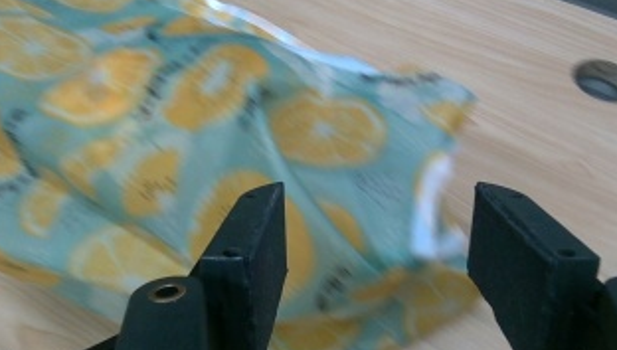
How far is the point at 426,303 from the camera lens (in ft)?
0.682

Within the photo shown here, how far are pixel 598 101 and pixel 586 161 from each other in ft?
0.204

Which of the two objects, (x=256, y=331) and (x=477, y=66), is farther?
(x=477, y=66)

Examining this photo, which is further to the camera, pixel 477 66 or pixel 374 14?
pixel 374 14

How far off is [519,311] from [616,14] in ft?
5.134

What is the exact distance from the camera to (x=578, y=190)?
26.5cm

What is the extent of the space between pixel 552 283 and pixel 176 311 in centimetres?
5.9

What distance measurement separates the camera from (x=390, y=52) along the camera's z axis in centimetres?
35.4

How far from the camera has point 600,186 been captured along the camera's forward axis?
0.266m

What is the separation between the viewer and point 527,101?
1.027ft

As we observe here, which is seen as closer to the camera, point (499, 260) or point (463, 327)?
point (499, 260)

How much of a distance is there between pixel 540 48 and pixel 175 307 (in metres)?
0.374

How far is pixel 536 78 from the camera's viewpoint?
32.6 centimetres

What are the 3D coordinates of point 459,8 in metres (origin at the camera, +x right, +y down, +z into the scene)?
(0.138, -0.151, 0.383)

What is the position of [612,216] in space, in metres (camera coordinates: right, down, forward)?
(0.190, 0.026, 0.253)

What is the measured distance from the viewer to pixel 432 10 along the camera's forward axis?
0.383 metres

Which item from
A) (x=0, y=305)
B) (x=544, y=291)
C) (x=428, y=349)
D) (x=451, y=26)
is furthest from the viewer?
(x=451, y=26)

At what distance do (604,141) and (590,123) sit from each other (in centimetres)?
1.7

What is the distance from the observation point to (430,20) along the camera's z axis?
1.233 ft

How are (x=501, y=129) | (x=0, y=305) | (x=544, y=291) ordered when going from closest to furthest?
1. (x=544, y=291)
2. (x=0, y=305)
3. (x=501, y=129)

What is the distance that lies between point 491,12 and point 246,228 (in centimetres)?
37.7

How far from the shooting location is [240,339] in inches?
2.95

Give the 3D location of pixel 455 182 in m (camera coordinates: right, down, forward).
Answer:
(0.097, 0.005, 0.276)
